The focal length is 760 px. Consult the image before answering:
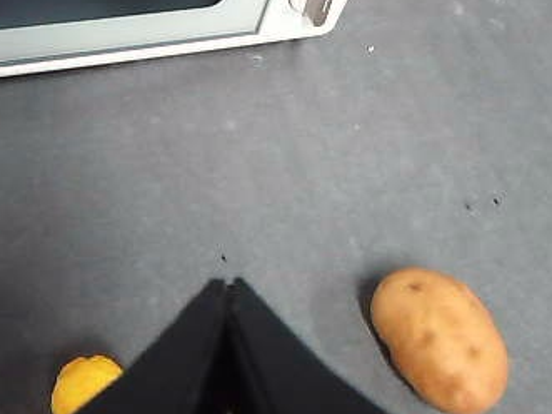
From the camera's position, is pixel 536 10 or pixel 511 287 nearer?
pixel 511 287

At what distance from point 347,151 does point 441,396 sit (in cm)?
19.2

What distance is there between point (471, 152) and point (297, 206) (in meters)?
0.155

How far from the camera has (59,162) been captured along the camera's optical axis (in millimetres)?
504

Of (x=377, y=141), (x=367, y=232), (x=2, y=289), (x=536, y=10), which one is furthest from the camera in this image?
(x=536, y=10)

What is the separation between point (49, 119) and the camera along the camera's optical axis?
517mm

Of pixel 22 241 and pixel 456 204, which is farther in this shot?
pixel 456 204

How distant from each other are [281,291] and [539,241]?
20.4 centimetres

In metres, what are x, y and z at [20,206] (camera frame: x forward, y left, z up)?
(0.482, 0.165, 0.000)

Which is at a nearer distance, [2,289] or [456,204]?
[2,289]

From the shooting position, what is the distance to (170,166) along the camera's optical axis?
1.720 feet

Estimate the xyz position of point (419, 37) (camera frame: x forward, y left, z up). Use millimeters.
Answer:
(645, -122, 144)

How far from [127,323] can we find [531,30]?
1.466ft

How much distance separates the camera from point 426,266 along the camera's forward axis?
538 mm

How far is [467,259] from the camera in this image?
0.549 meters

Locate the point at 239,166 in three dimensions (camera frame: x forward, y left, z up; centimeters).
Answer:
(53.9, 2.6, 2.9)

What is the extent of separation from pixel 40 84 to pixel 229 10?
145 millimetres

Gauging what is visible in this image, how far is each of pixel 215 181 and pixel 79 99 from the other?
11.5 centimetres

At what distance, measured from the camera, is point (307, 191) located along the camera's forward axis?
21.37 inches

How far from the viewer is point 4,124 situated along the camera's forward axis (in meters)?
0.507

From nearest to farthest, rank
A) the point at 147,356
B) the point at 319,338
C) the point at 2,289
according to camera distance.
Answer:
the point at 147,356 < the point at 2,289 < the point at 319,338

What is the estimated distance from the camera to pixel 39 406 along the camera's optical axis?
0.430 metres

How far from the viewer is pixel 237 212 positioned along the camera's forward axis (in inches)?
20.49
